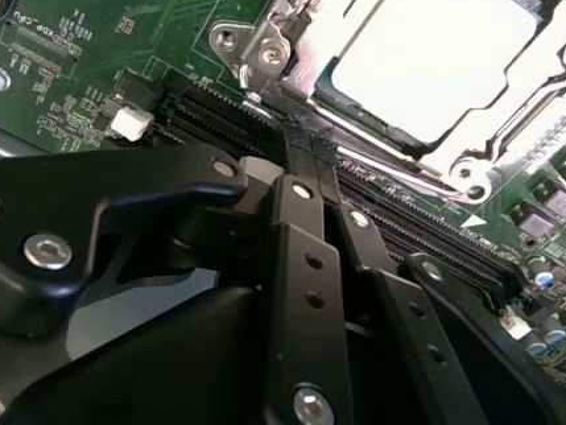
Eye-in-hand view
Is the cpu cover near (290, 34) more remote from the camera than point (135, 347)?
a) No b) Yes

b)

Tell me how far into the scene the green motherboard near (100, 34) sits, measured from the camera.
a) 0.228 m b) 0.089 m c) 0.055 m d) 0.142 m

d)

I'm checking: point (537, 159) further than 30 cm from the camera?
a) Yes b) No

b)

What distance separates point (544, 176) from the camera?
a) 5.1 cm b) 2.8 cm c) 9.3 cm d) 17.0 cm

d)

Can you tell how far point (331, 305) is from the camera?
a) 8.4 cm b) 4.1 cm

a)

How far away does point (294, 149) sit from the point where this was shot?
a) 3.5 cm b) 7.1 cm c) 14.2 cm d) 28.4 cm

c)

